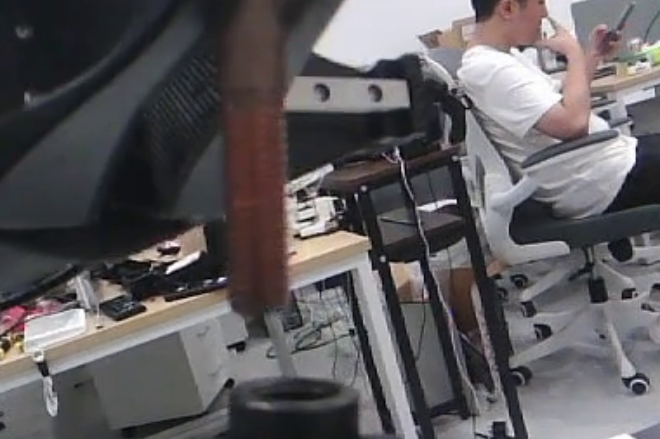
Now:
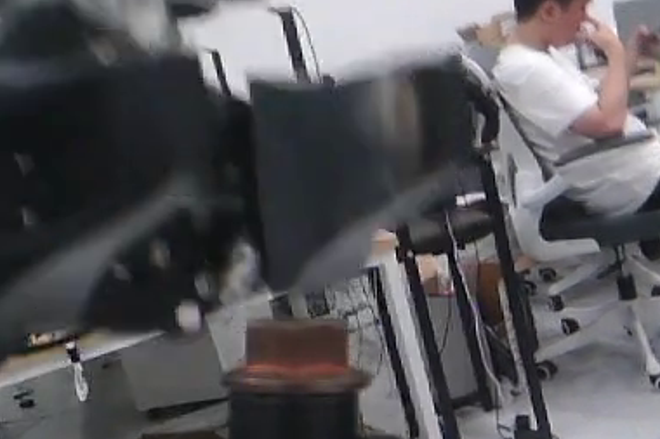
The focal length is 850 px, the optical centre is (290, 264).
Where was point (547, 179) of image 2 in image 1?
[516, 181]
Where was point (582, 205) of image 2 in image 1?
[551, 207]
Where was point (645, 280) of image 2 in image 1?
[615, 283]
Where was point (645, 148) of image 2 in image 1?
[609, 147]
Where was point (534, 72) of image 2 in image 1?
[497, 71]
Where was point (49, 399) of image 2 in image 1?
[19, 420]
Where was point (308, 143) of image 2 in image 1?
moved
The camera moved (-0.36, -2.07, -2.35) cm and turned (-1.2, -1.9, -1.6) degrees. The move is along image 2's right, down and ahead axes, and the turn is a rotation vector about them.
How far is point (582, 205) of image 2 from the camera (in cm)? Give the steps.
Same point in image 1: (551, 207)
Lens distortion: small
With the camera's turn undone = (551, 207) rotated by (1.2, 1.9, 1.6) degrees = (584, 196)
Disparity in y = 196 − 205 = -9 px, too small to triangulate
Depth by eye ≈ 234.7 cm
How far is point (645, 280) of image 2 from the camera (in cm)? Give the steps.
Same point in image 1: (615, 283)
Lens distortion: small
With the camera's turn undone = (615, 283) rotated by (1.2, 1.9, 1.6) degrees = (647, 275)
Disparity in y = 275 − 280 = -5 px, too small to triangulate
Depth by eye ≈ 262.0 cm
